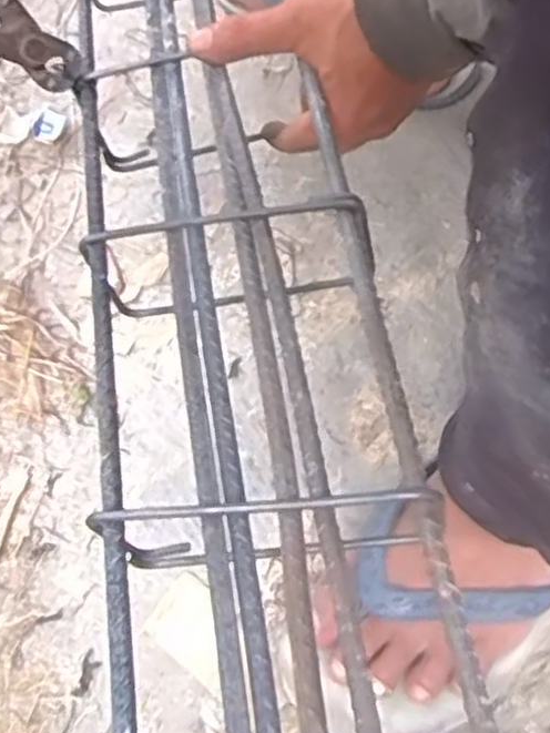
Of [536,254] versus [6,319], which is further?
[6,319]

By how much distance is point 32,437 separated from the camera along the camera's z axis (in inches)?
22.56

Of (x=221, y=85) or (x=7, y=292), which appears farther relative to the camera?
(x=7, y=292)

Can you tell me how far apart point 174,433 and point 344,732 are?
21.7 centimetres

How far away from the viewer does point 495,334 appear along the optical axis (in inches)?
4.66

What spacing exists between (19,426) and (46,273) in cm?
13.5

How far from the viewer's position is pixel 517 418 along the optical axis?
12.1 centimetres

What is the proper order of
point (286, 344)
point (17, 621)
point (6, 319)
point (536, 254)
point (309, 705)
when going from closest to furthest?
point (536, 254), point (309, 705), point (286, 344), point (17, 621), point (6, 319)

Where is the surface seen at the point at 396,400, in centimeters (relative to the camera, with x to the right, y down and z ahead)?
(5.0, 1.4, 33.1)

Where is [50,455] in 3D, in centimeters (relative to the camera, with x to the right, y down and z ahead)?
(-15.4, 6.0, 56.9)

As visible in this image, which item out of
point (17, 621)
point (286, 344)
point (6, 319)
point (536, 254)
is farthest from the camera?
point (6, 319)

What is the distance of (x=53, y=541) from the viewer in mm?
543

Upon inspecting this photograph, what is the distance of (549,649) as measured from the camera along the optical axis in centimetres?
47.4

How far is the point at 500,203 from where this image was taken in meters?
0.109

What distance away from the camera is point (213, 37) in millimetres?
432

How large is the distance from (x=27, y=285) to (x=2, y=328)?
0.159 ft

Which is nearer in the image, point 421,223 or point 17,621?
point 17,621

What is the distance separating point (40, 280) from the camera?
2.108 ft

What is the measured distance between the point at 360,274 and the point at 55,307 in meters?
0.343

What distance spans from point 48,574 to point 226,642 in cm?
27.3

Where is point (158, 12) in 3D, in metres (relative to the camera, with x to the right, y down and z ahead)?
(-0.071, -0.214, 0.479)

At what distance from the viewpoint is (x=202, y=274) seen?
0.387 metres

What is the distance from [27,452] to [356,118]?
1.052 ft
